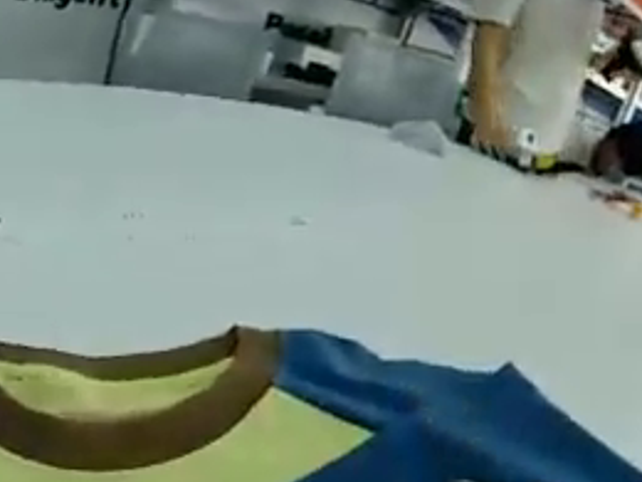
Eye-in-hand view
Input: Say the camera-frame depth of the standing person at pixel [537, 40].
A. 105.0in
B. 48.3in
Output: B
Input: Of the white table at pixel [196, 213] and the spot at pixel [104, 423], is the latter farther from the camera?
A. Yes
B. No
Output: B
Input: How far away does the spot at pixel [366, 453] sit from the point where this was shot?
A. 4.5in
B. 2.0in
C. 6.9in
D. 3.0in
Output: C
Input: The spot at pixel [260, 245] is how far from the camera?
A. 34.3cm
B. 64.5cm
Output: A
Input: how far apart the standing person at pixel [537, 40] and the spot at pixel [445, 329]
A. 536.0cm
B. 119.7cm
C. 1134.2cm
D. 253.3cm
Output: B
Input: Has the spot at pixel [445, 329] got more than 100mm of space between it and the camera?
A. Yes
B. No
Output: A
